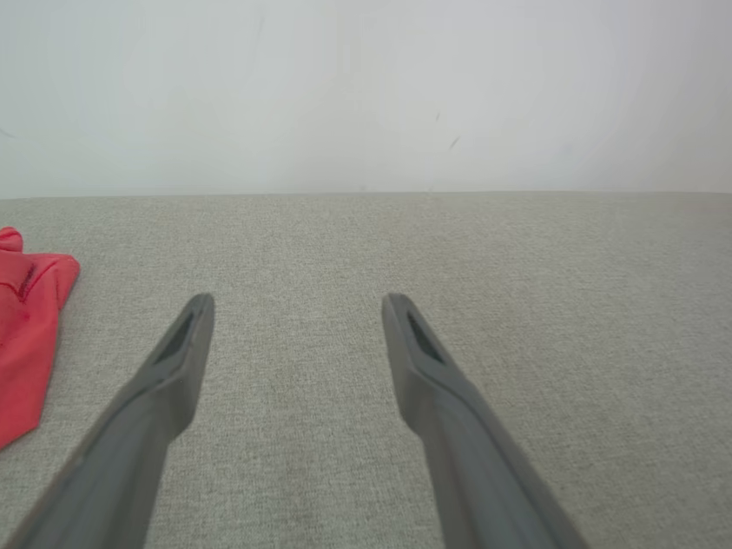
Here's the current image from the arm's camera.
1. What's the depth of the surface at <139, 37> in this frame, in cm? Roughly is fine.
Around 40 cm.
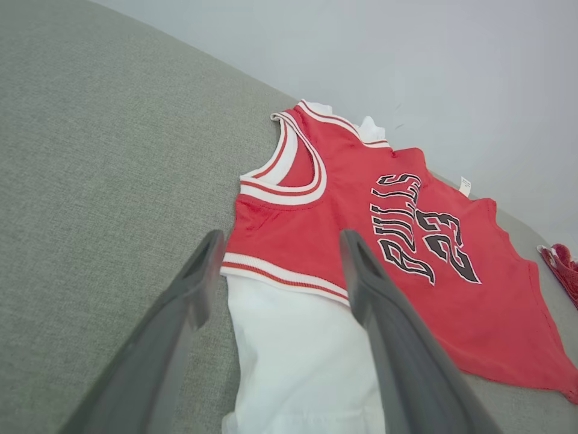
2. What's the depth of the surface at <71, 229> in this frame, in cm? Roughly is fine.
Around 16 cm.
